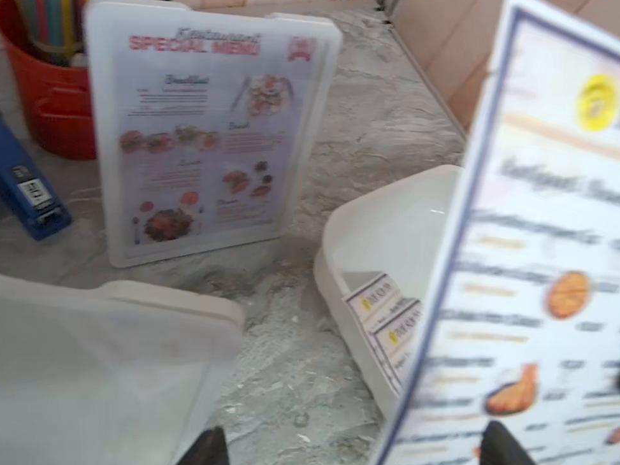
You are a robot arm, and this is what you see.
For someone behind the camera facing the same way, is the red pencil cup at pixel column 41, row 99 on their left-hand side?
Yes
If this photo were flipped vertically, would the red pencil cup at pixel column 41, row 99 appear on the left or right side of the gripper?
Left
